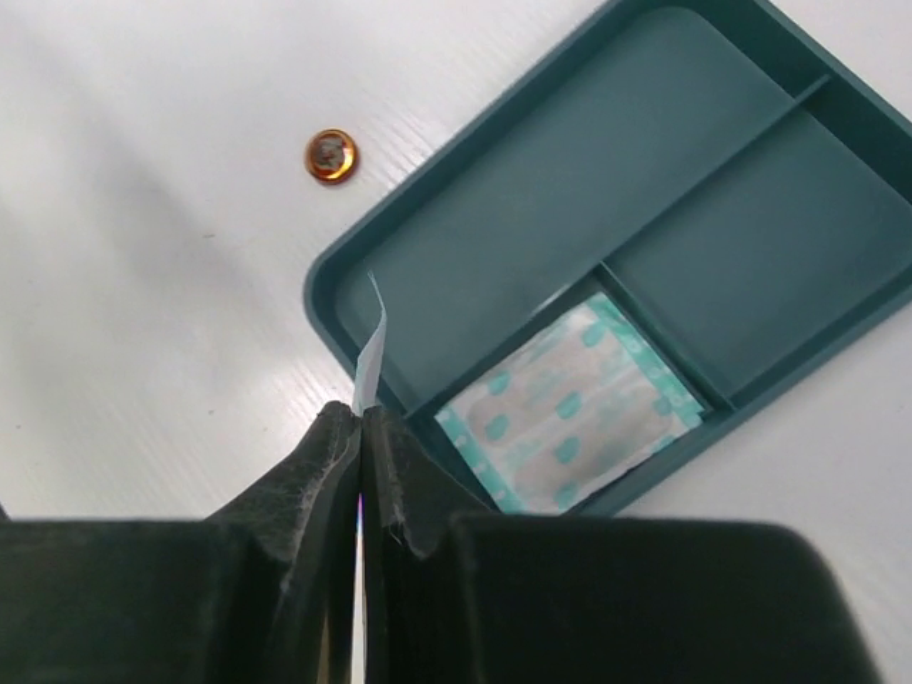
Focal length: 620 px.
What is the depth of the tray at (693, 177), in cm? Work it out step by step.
True size ≈ 15.5 cm
Opposite edges: (504, 96), (772, 399)
Size in pixels = √((772 - 504)² + (399 - 96)²) = 405 px
Distance from the camera = focal length · true size / size in pixels = 620 · 15.5 / 405 = 23.7 cm
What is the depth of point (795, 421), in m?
0.238
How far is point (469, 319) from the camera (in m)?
0.276
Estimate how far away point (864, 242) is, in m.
0.236
